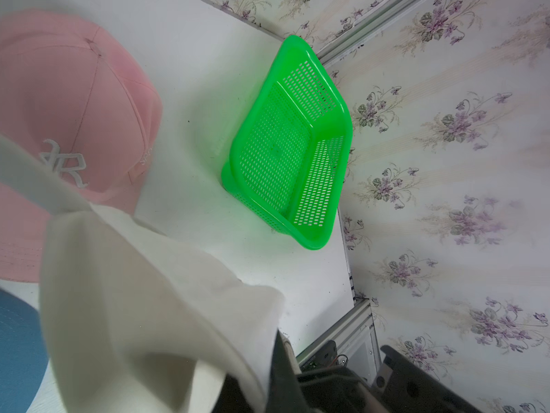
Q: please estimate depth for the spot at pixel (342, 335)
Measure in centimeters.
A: About 63.0 cm.
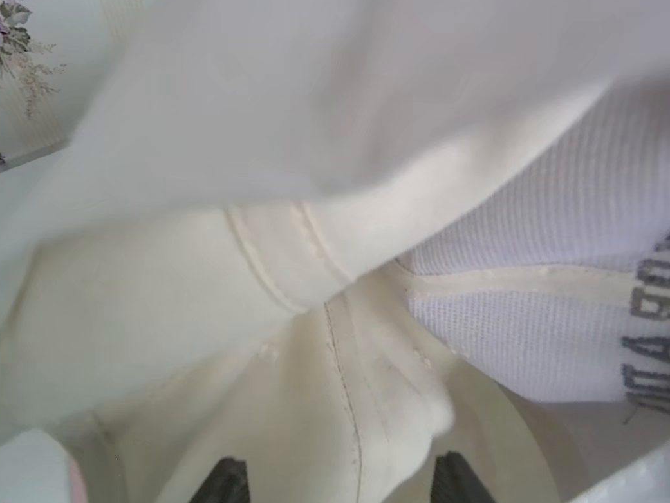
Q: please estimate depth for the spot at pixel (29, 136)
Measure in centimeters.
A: About 44.5 cm.
